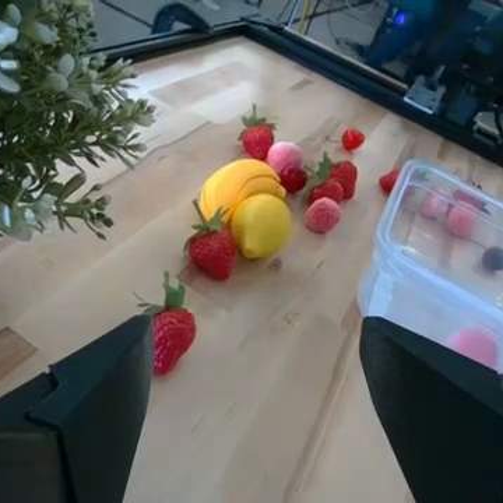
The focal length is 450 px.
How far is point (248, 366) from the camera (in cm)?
23.8
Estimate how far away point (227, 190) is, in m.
0.326
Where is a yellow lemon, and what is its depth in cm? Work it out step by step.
Location: (261, 221)
Endpoints: (232, 226), (289, 226)
Size in the image = 289 - 232 = 57 px
Physical size ≈ 4.0 cm
Depth = focal length · physical size / size in the image = 450 · 4.0 / 57 = 31.6 cm
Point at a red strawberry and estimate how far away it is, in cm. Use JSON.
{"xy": [178, 343], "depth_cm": 22.9}
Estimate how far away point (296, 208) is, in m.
0.361
